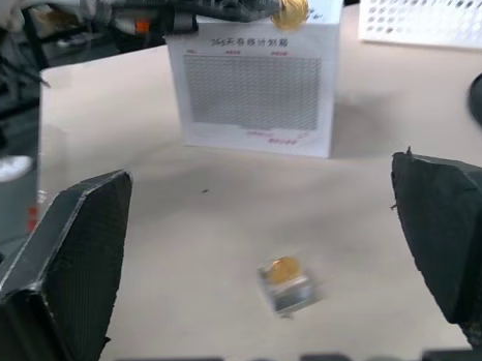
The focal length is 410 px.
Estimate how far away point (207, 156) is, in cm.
44.9
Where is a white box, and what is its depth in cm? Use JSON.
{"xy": [257, 83], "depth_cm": 39.6}
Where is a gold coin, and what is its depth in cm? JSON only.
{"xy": [293, 12], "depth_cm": 33.1}
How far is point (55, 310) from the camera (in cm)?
6.2
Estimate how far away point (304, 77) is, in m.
0.376
